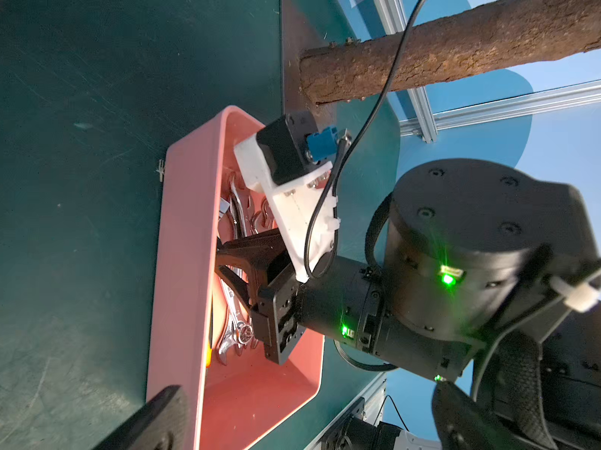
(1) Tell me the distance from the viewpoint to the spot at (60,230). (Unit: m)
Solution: 0.165 m
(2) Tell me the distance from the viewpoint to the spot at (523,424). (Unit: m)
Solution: 0.103 m
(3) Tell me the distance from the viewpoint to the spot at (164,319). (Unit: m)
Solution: 0.192 m
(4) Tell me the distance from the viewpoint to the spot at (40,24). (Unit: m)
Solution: 0.156 m
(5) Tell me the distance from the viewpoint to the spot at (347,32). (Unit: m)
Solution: 0.440 m
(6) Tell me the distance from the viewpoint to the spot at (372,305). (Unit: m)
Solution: 0.153 m
